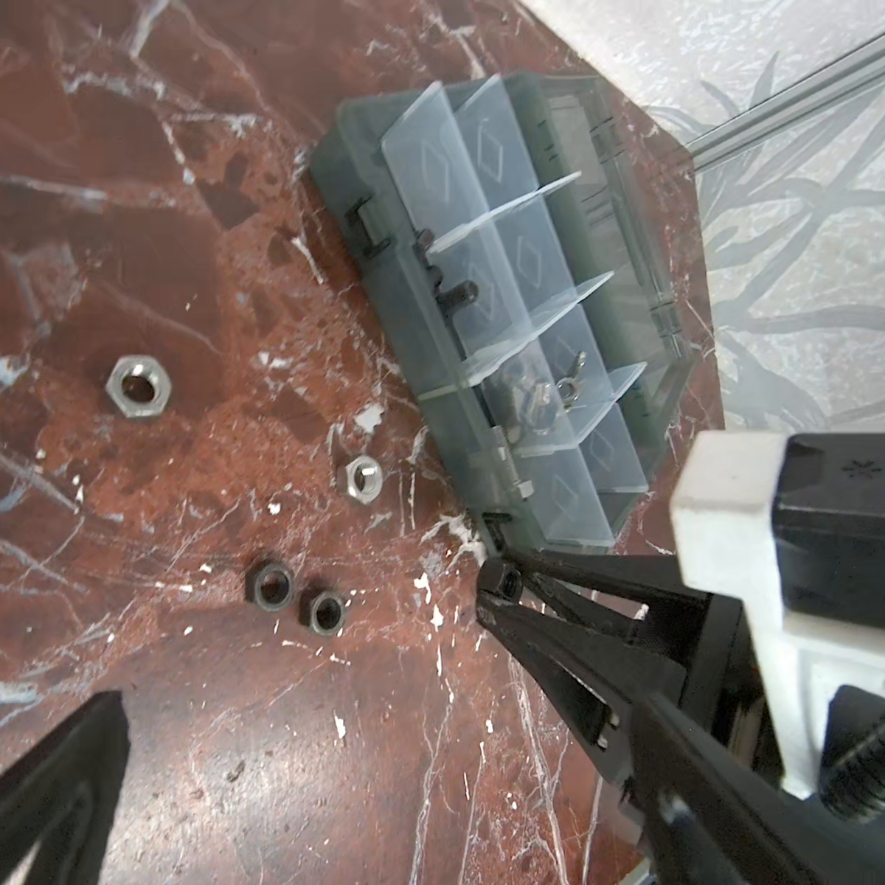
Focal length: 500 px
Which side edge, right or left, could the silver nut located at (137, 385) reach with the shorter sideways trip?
Left

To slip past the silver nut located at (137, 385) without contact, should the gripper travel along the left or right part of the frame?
Right

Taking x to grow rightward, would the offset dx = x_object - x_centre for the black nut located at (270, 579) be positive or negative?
Negative

